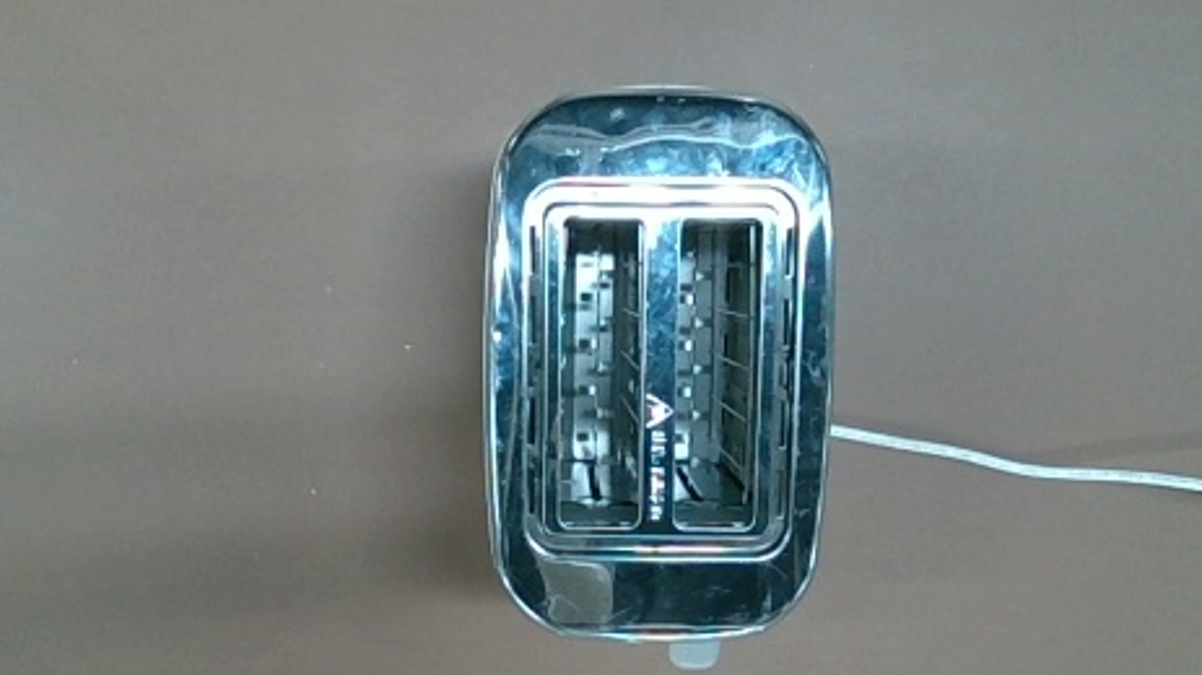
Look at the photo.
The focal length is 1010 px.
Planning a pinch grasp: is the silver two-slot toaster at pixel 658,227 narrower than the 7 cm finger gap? No.
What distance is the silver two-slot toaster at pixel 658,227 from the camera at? The scene depth at the silver two-slot toaster at pixel 658,227 is 44.0 cm.
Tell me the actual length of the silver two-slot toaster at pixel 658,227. The object referred to as the silver two-slot toaster at pixel 658,227 is roughly 24.8 cm long.
